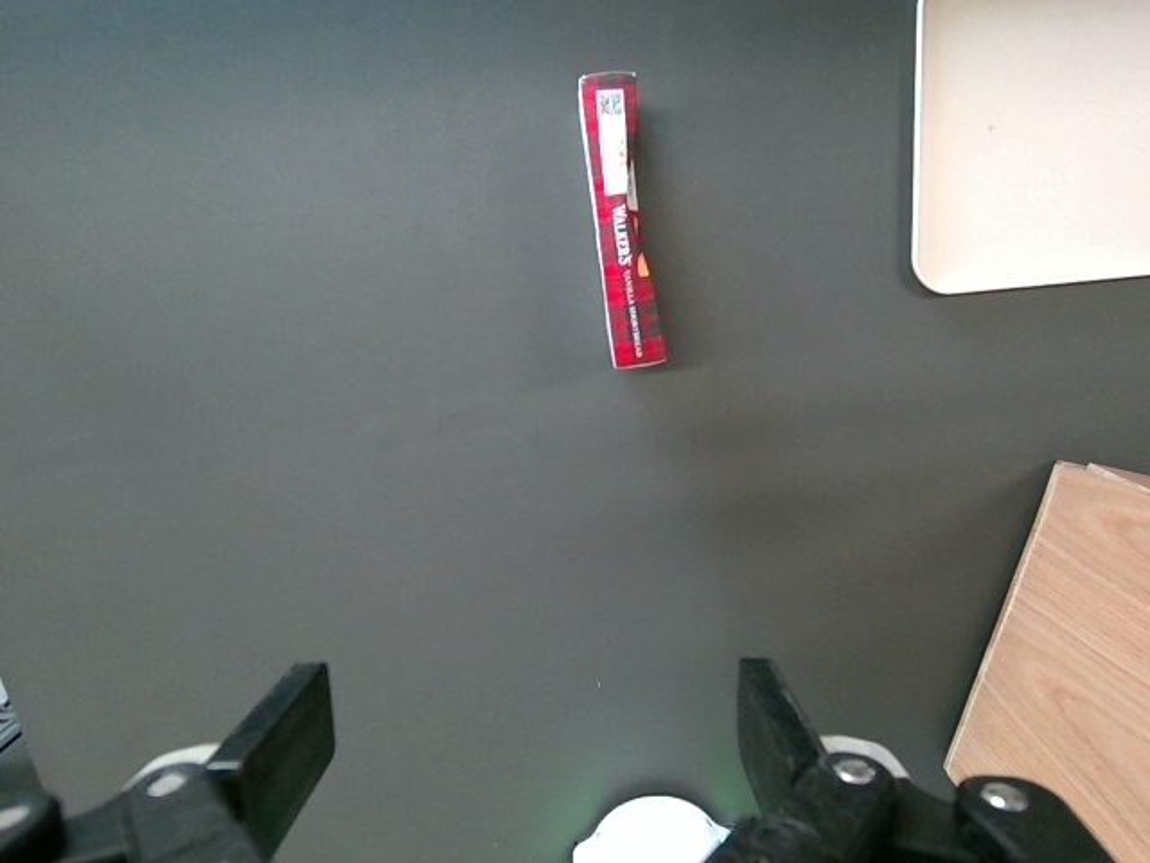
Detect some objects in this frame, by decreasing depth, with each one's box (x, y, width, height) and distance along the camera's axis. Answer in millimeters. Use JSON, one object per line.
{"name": "white tray", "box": [913, 0, 237, 295], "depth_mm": 588}
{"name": "red plaid box", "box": [579, 72, 88, 297], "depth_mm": 496}

